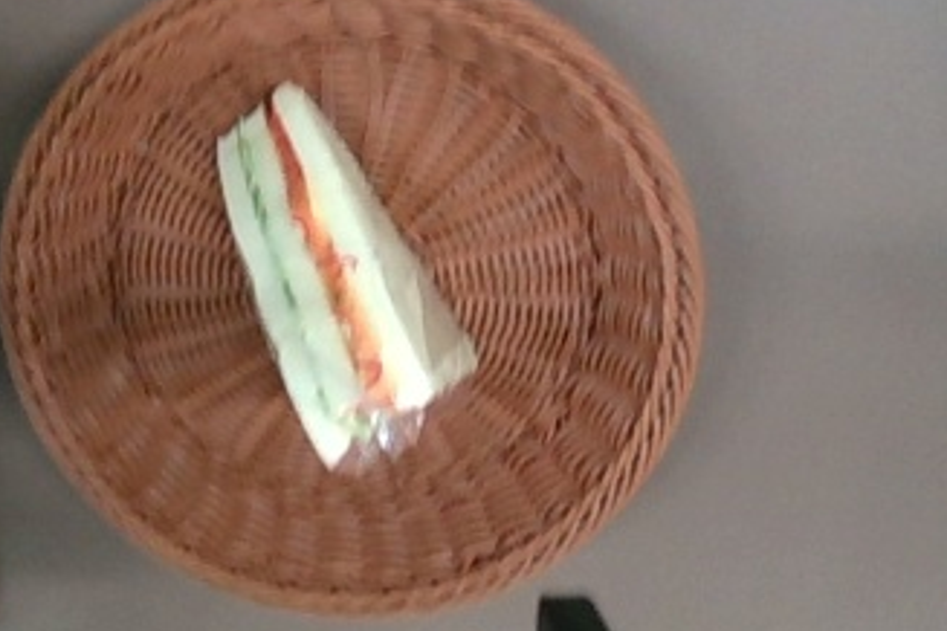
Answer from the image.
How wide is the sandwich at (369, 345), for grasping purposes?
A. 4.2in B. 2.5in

B

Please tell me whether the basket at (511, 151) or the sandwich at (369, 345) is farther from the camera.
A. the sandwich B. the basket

B

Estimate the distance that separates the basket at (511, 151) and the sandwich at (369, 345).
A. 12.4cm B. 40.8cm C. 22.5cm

A

